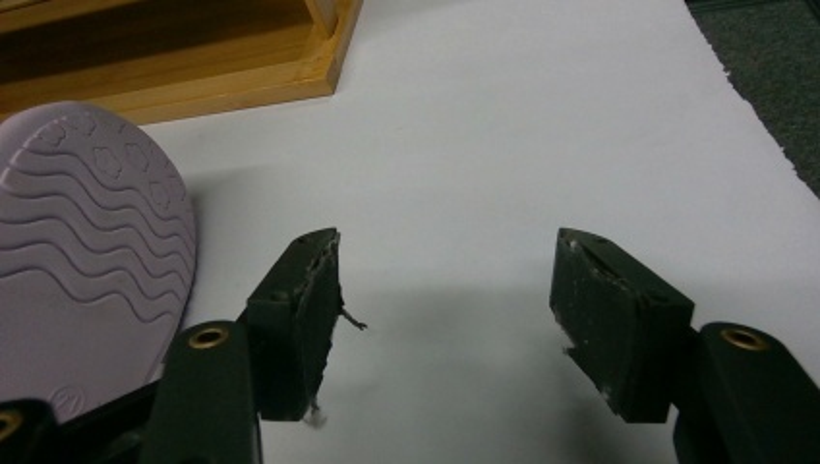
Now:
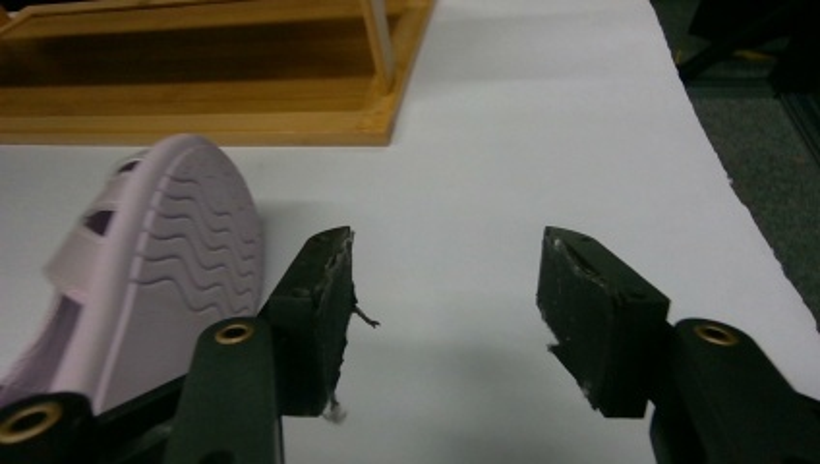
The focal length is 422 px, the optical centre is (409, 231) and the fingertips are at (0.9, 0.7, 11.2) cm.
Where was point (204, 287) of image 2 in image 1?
[94, 273]
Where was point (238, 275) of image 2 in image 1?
[153, 256]
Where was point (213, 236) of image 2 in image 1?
[107, 215]
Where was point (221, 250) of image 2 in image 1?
[121, 230]
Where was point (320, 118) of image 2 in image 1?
[256, 75]
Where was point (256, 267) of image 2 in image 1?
[184, 246]
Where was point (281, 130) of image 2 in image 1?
[216, 94]
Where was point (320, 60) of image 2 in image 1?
[258, 15]
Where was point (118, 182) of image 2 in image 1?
out of view
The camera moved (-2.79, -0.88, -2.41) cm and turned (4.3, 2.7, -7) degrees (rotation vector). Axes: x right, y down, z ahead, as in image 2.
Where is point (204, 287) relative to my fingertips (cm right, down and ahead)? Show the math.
Same point in image 1: (94, 273)
Lens distortion: small
Corrected for the turn = (94, 273) rotated by (-4.3, -2.7, 7) degrees = (55, 266)
Disparity in x = 55 − 204 = -149 px
Pixels from centre = 55 − 409 = -354 px
Depth = (focal length × move right − pixels from centre × move ahead) ÷ disparity = (422 × (-2.79) − (-354) × (-2.41)) ÷ (-149) = (-1177.38 − 853.14) ÷ (-149) = -2030.52 ÷ (-149) = 13.6 cm
Right of the camera = (x − centre x) × depth ÷ focal length = (204 − 409) × 13.6 ÷ 422 = -6.6 cm
Down from the camera = (y − centre y) × depth ÷ focal length = (287 − 231) × 13.6 ÷ 422 = 1.8 cm
Offset = (right, down, depth) − fingertips = (-6.6, 1.8, 13.6) − (0.9, 0.7, 11.2) = (-7.5, 1.1, 2.4) cm
Is that point where the fingertips would close? no
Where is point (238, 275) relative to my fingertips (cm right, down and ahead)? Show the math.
Same point in image 1: (153, 256)
Lens distortion: small
Corrected for the turn = (153, 256) rotated by (-4.3, -2.7, 7) degrees = (121, 255)
Disparity in x = 121 − 238 = -117 px
Pixels from centre = 121 − 409 = -288 px
Depth = (focal length × move right − pixels from centre × move ahead) ÷ disparity = (422 × (-2.79) − (-288) × (-2.41)) ÷ (-117) = (-1177.38 − 694.08) ÷ (-117) = -1871.46 ÷ (-117) = 16.0 cm
Right of the camera = (x − centre x) × depth ÷ focal length = (238 − 409) × 16.0 ÷ 422 = -6.5 cm
Down from the camera = (y − centre y) × depth ÷ focal length = (275 − 231) × 16.0 ÷ 422 = 1.7 cm
Offset = (right, down, depth) − fingertips = (-6.5, 1.7, 16.0) − (0.9, 0.7, 11.2) = (-7.4, 1.0, 4.8) cm
Is that point where the fingertips would close? no
